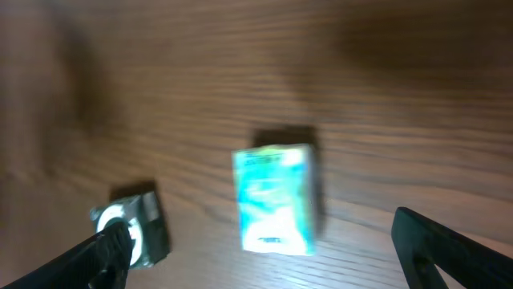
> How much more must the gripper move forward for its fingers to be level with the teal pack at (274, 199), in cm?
6.8 cm in the pointing direction.
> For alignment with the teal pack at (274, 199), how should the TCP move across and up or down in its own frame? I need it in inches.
It's 0.5 in to the right and 1.3 in down in the gripper's frame.
